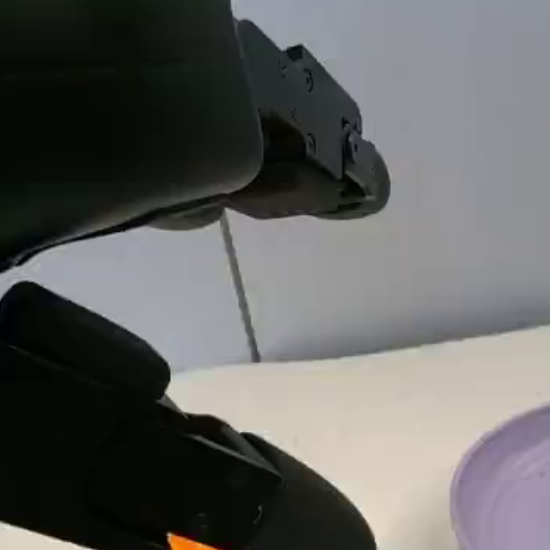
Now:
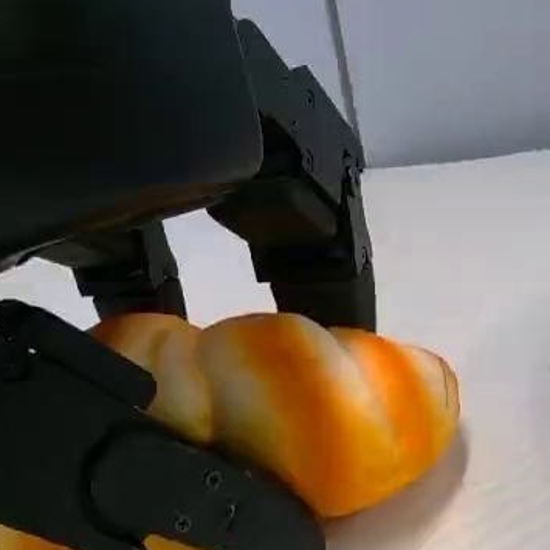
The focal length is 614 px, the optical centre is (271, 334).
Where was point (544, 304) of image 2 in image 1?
[412, 502]
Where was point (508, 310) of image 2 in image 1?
[391, 509]
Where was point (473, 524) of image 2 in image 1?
out of view
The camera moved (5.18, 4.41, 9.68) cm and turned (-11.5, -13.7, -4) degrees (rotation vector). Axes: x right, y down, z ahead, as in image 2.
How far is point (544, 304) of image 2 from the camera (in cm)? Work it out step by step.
Match in image 1: (412, 502)
Lens distortion: small
With the camera's turn undone = (412, 502) rotated by (11.5, 13.7, 4) degrees = (562, 398)
Disparity in y = 398 - 304 = 94 px
Pixels from centre = 398 - 334 = 64 px
Depth = (focal length * move down - pixels from centre * move ahead) / disparity = (614 * 4.41 - 64 * 9.68) / 94 = (2707.74 - 619.52) / 94 = 2088.22 / 94 = 22.2 cm
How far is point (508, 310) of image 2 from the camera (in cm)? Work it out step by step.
Match in image 1: (391, 509)
Lens distortion: small
With the camera's turn undone = (391, 509) rotated by (11.5, 13.7, 4) degrees = (537, 402)
Disparity in y = 402 - 310 = 92 px
Pixels from centre = 402 - 334 = 68 px
Depth = (focal length * move down - pixels from centre * move ahead) / disparity = (614 * 4.41 - 68 * 9.68) / 92 = (2707.74 - 658.24) / 92 = 2049.5 / 92 = 22.3 cm
